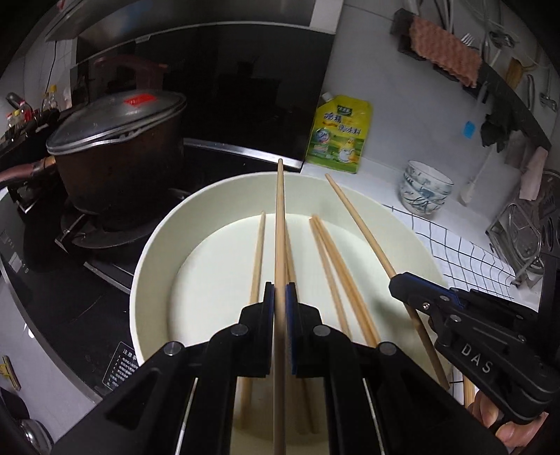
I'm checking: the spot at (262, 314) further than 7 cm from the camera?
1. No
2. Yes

2. Yes

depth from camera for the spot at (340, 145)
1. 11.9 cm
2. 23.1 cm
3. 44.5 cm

3. 44.5 cm

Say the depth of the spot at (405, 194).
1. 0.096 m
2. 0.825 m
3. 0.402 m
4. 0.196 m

3. 0.402 m

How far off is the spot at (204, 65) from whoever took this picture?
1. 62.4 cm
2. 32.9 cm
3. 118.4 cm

2. 32.9 cm

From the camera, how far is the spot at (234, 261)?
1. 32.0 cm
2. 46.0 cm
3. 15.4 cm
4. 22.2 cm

4. 22.2 cm

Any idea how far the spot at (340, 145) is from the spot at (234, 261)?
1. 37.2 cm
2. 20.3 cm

1. 37.2 cm

